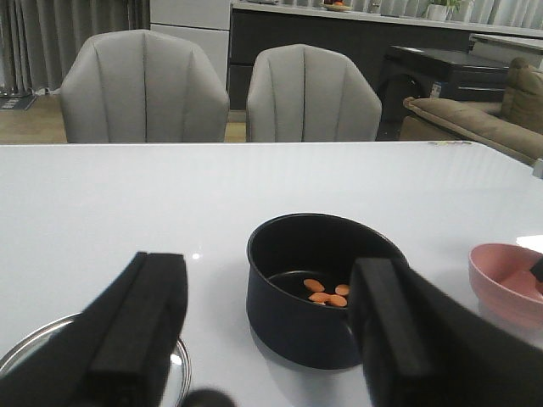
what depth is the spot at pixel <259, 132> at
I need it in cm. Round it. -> Approx. 132 cm
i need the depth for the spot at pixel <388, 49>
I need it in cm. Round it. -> Approx. 236 cm
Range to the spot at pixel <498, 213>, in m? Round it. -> Approx. 0.77 m
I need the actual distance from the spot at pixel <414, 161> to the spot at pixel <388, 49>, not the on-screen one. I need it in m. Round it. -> Approx. 1.60 m
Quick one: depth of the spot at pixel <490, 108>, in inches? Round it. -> Approx. 78 in
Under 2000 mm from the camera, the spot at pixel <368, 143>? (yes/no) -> Yes
